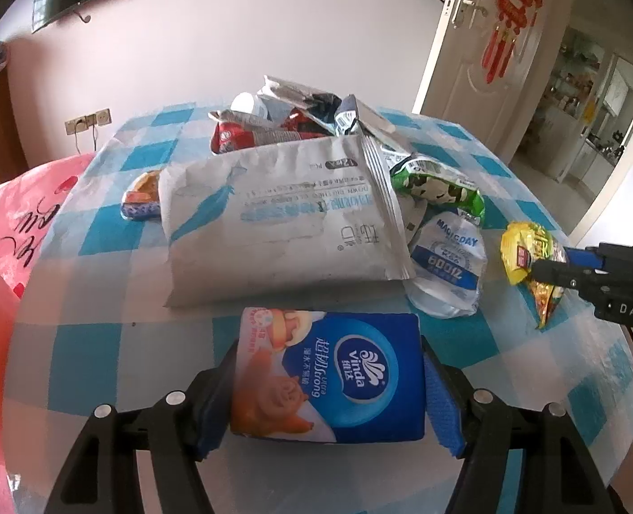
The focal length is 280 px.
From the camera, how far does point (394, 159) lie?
213 mm

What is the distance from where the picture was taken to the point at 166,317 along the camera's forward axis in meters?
0.133

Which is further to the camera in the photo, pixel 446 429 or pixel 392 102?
pixel 392 102

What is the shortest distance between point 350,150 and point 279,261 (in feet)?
0.271

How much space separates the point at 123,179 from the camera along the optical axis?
0.685 feet

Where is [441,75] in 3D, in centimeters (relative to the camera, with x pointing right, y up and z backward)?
(48.5, 73.7, -84.4)

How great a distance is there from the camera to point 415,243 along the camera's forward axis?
16.9 centimetres

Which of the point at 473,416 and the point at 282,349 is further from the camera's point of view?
the point at 282,349

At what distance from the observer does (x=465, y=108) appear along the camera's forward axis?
102.3 cm

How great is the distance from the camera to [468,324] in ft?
0.509

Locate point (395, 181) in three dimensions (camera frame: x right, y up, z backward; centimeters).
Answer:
(6.1, 6.0, -20.6)

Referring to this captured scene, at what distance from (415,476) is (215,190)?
7.14 inches

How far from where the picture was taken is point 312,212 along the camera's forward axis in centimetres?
14.2

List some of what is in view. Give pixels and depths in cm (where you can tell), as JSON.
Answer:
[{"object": "big white pouch", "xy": [284, 220], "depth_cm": 14.0}, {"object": "green snack bag", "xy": [441, 189], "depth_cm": 19.9}, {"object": "crumpled clear-and-blue bag", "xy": [446, 270]}, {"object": "pink bag", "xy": [15, 215]}, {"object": "blue tissue pack", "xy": [333, 373], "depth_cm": 9.3}, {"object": "checked table", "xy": [86, 360]}]

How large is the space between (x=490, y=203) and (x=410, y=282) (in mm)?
195

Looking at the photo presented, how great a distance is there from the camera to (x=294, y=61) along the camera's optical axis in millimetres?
1079

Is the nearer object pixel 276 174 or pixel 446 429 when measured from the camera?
pixel 446 429

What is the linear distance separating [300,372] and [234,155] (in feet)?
0.411
